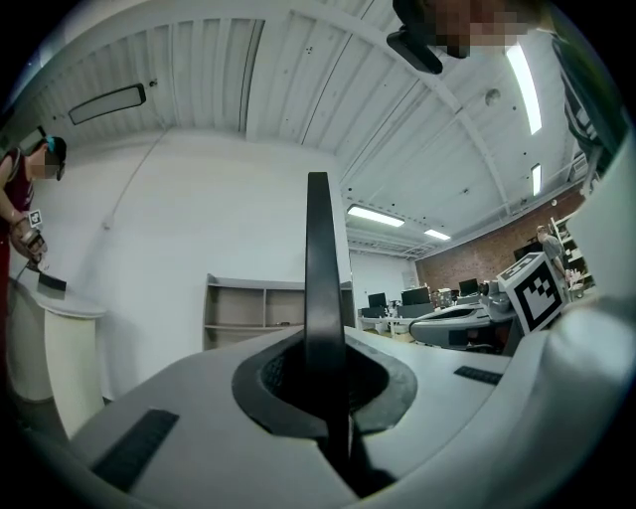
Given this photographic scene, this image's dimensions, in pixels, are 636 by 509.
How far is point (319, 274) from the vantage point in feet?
0.268

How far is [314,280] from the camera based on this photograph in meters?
0.080

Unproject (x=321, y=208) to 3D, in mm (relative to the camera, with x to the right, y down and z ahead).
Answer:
(2, -31, 102)

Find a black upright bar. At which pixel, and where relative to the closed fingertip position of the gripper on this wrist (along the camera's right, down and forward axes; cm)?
(318, 267), offset (-0.8, -4.5, -2.6)

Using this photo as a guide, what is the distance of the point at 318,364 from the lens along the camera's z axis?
0.214 ft

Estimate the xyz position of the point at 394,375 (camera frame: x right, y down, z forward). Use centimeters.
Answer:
(3.0, 5.0, 4.7)

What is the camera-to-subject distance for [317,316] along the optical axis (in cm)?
7.3

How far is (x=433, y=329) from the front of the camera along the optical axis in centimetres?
14.2

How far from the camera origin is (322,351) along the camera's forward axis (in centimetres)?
6.7

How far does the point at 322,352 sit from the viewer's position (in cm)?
6.7

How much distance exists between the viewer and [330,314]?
7.4 centimetres
